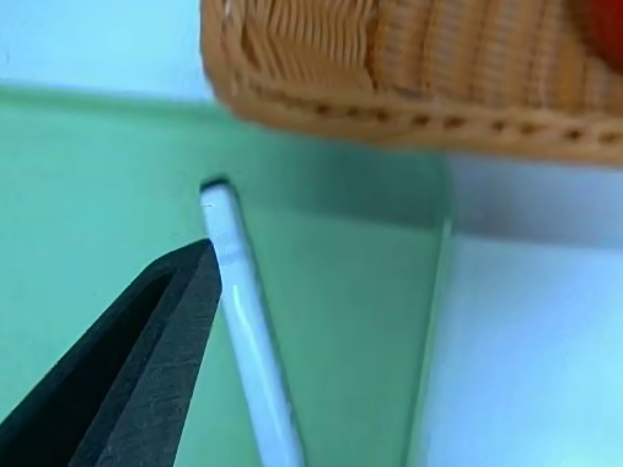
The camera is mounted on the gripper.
Give the depth of point x=457, y=344 relative to the camera.

~32.2 centimeters

Order the pen @ x=258, y=370 and point x=80, y=73 by distance to the camera: which is closest?

the pen @ x=258, y=370

Estimate depth: the orange basket @ x=397, y=12.

~35.9 centimeters

